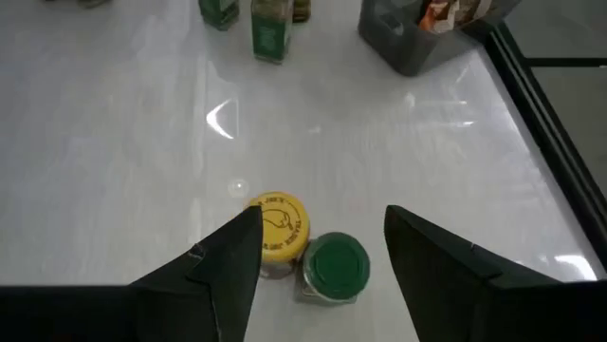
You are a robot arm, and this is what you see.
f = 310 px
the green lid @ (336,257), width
The estimated width of the green lid @ (336,257) is 4.3 cm.
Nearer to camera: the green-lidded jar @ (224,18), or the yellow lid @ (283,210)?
Of the green-lidded jar @ (224,18) and the yellow lid @ (283,210), the one in front from the camera's view is the yellow lid.
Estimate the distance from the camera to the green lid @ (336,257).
The scene depth at the green lid @ (336,257) is 20.5 cm.
